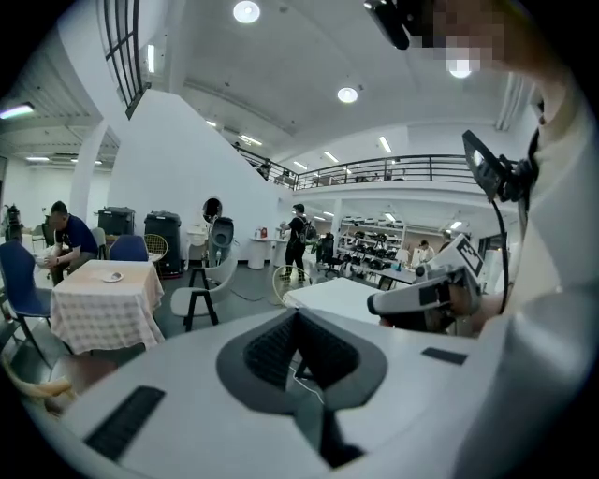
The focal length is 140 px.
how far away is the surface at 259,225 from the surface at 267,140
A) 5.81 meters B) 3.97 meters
A) 5.81 meters
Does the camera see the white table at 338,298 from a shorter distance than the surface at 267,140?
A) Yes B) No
A) Yes
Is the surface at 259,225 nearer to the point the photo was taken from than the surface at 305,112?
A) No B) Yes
B) Yes
